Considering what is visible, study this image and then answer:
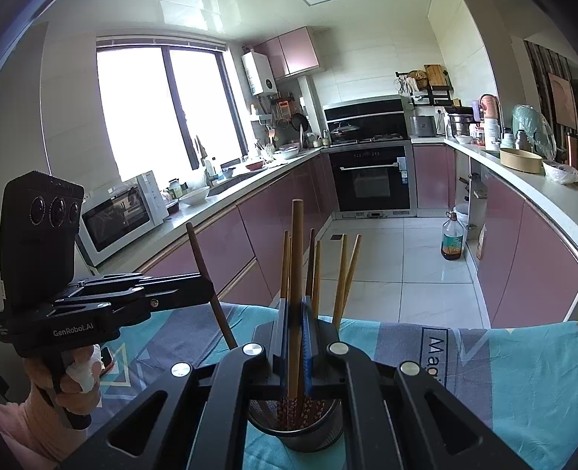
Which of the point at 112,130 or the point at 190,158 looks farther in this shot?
the point at 190,158

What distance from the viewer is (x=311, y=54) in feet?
6.469

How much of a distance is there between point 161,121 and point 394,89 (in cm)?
239.9

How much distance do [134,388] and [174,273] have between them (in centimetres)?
56.8

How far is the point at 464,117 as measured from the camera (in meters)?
1.229

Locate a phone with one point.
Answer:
(106,358)

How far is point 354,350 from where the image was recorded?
7.4cm

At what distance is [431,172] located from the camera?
72.21 inches

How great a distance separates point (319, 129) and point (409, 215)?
1451mm

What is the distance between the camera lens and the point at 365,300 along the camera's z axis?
4.386ft

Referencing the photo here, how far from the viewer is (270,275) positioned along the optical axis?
141.0 cm

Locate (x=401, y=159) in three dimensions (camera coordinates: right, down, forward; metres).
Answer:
(1.066, -0.729, 1.915)

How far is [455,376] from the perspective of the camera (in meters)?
0.185

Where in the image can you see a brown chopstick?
(296, 244)

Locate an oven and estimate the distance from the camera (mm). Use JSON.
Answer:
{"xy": [370, 176], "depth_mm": 2150}

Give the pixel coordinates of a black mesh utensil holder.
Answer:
(299, 431)

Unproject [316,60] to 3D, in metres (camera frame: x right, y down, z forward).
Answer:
(0.293, -1.941, 1.992)

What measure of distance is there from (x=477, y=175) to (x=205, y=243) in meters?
1.646

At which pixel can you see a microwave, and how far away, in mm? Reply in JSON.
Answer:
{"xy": [115, 218], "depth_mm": 733}

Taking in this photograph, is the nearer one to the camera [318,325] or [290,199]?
[318,325]

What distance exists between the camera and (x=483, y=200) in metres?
1.114

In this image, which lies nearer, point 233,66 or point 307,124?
point 233,66
